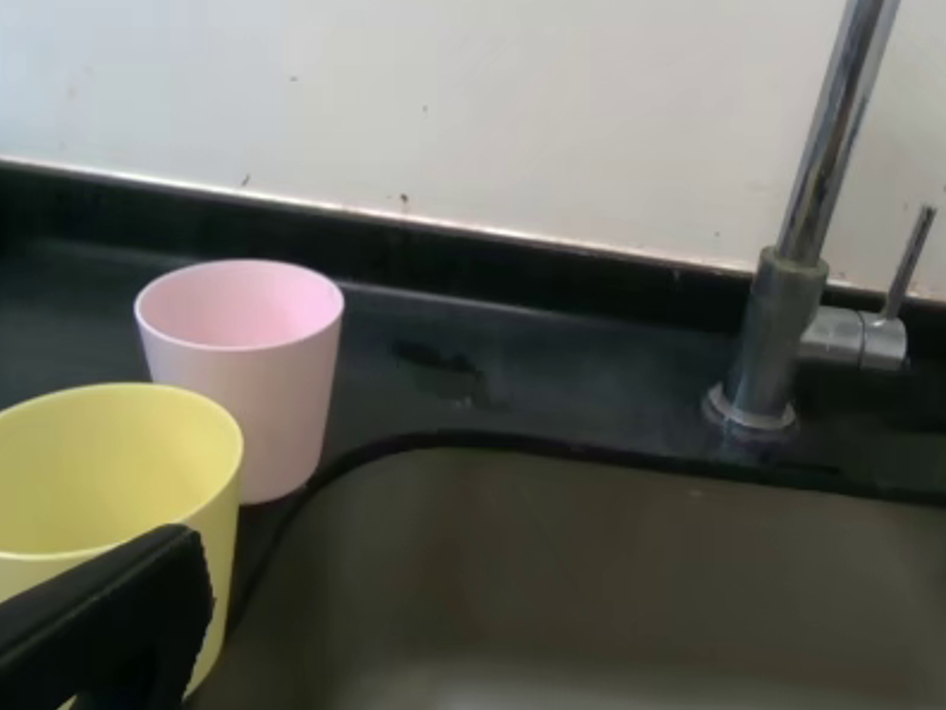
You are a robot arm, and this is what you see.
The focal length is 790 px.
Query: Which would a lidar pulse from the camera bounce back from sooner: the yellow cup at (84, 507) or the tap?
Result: The yellow cup.
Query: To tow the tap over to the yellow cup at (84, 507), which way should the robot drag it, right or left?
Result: Left.
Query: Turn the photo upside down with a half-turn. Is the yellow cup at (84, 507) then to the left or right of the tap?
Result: Right.
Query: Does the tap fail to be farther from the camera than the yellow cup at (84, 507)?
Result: No.
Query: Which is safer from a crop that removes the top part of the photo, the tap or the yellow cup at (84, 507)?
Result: The yellow cup.
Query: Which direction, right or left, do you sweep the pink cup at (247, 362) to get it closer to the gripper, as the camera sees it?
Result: Right.
